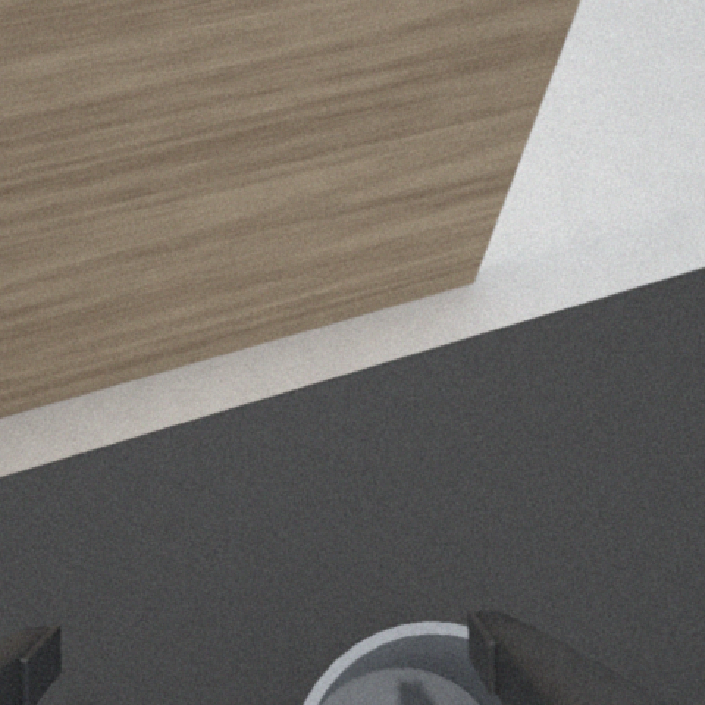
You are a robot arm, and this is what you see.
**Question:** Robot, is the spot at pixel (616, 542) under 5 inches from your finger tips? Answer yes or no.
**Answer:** No

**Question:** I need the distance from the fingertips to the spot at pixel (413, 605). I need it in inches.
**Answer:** 5.4

